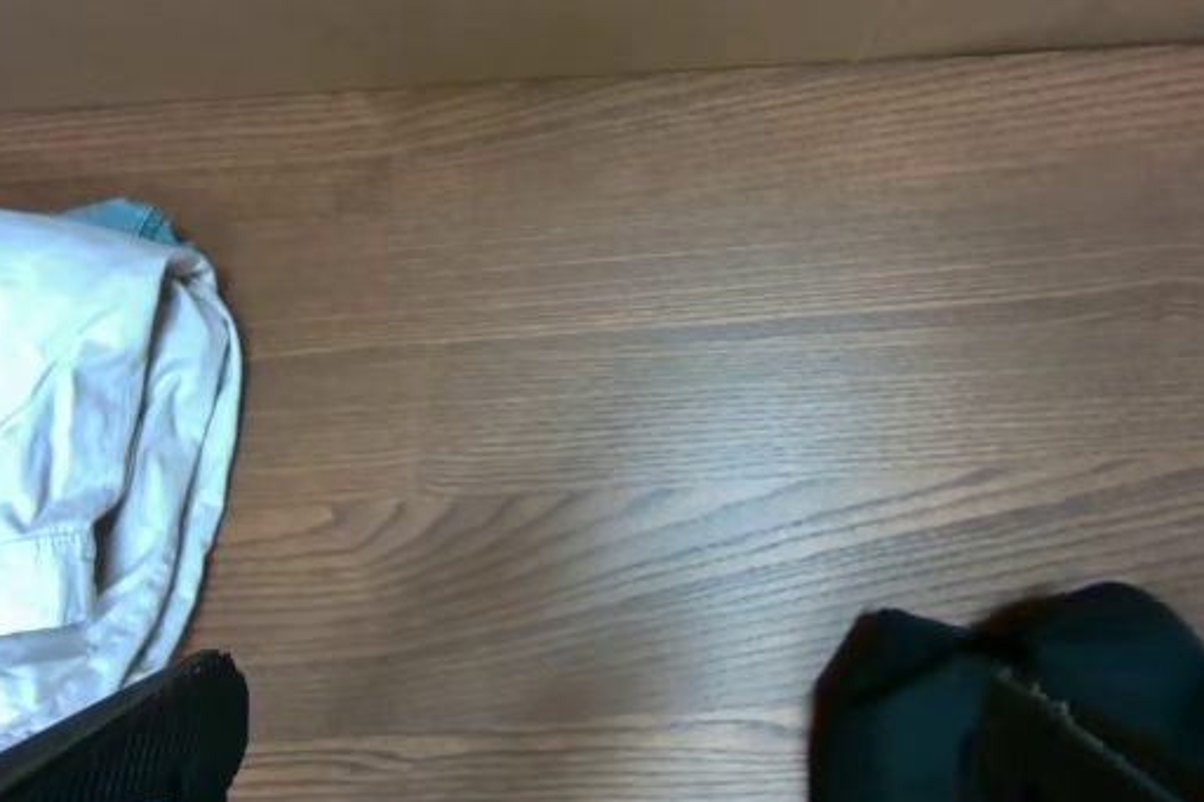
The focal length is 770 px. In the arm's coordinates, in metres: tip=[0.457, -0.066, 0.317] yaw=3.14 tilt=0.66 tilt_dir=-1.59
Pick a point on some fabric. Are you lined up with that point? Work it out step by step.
Fabric: at (52, 363)
Spot straight below the gripper: (604, 607)
Offset right in the picture ≈ -0.257 m
Offset up in the picture ≈ 0.111 m
Picture right, in the arm's axes = (cos(yaw), sin(yaw)) = (cos(3.14), sin(3.14)) = (-1.000, 0.002)
Picture up, in the arm's axes = (-sin(yaw), cos(yaw)) = (-0.002, -1.000)
Move = offset right · picture right + offset up · picture up = -0.257 · (-1.000, 0.002) + 0.111 · (-0.002, -1.000) = (0.257, -0.112) m
New position = tip + move = (0.457, -0.066) + (0.257, -0.112) = (0.714, -0.178) m
Length of the move = √(0.257² + (-0.112)²) = 0.280 m
Lined up (within 0.02 m)? 0.280 ≥ 0.02, so no
